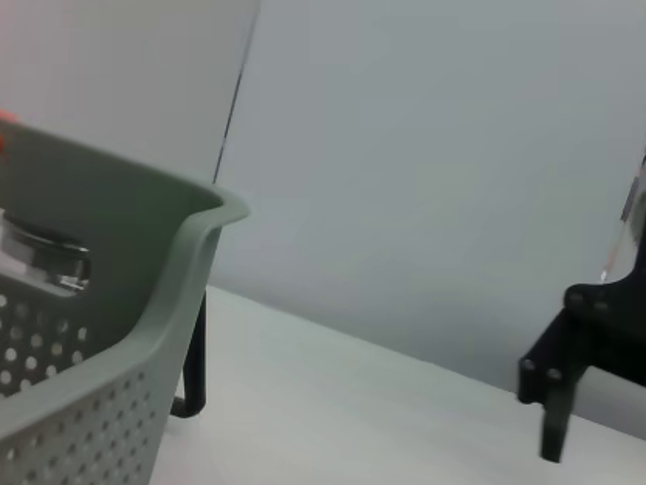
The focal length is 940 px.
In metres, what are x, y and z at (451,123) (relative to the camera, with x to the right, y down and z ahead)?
(0.121, -0.113, 0.886)

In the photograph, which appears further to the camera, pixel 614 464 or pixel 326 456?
pixel 614 464

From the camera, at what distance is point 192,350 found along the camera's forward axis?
1.825 ft

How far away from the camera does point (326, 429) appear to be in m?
0.653

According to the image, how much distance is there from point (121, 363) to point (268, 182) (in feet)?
2.225

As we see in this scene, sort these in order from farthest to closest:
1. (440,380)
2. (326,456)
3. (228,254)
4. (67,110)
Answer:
(228,254) → (440,380) → (67,110) → (326,456)

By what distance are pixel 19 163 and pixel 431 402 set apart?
46.4 centimetres

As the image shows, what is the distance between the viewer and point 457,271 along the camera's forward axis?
0.903m

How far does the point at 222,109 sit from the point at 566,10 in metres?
0.335

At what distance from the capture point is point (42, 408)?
0.729ft

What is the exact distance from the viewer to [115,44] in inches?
28.27

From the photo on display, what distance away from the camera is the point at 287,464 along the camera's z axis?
585 mm

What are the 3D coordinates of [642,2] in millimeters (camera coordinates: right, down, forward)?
(282, -213, 835)

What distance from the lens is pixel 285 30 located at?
0.909 meters

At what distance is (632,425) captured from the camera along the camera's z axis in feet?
2.894

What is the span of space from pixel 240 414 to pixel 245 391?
4.4 cm

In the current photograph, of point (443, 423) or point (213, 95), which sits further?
point (213, 95)

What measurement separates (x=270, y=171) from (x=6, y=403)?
2.364 feet

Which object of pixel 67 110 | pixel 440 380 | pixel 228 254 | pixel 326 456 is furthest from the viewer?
pixel 228 254

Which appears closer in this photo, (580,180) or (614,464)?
(614,464)

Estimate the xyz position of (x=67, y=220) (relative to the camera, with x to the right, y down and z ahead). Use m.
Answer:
(-0.103, -0.009, 0.384)

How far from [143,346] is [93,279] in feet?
0.378

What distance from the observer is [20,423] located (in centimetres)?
21.1
